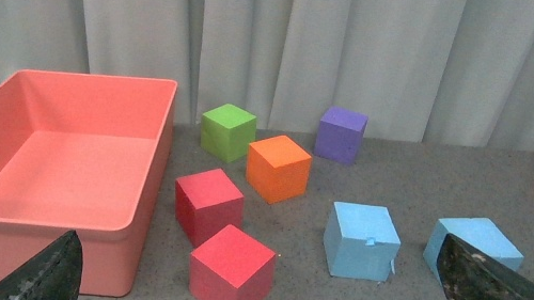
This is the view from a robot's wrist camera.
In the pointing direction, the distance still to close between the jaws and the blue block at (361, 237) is 10 inches.
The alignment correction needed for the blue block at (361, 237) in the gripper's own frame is 5 inches right and 8 inches down.
